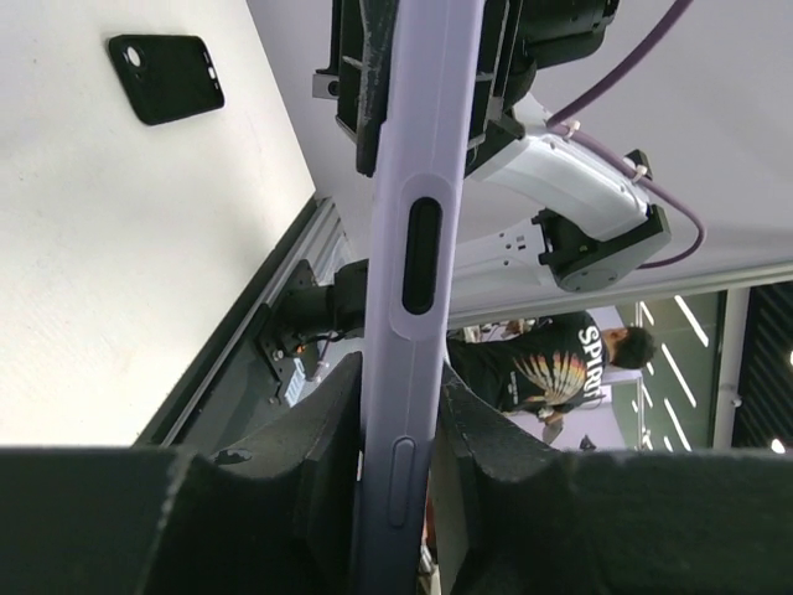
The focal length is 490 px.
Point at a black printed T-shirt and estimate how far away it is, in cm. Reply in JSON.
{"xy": [552, 366], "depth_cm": 203.0}
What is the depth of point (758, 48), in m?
0.656
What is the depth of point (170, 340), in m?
0.425
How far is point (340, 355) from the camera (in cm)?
77.3
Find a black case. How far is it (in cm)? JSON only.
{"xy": [171, 86], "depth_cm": 46.8}
